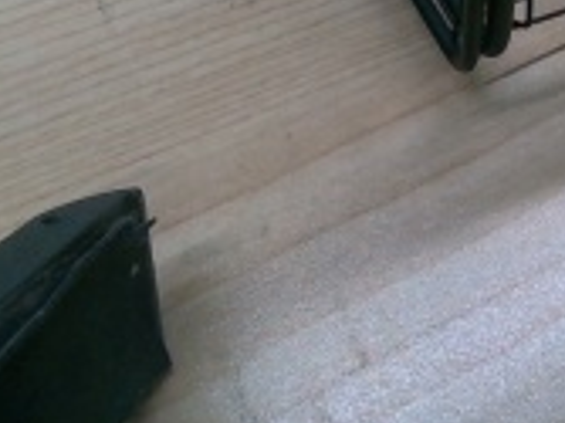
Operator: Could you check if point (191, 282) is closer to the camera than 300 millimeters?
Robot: yes
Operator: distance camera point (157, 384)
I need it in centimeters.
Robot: 10.3 centimeters
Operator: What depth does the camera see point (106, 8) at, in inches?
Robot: 5.2 inches
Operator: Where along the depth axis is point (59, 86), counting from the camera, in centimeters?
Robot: 12.7 centimeters
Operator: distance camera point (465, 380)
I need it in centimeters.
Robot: 9.5 centimeters
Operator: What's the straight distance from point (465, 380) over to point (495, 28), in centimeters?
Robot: 4.7 centimeters
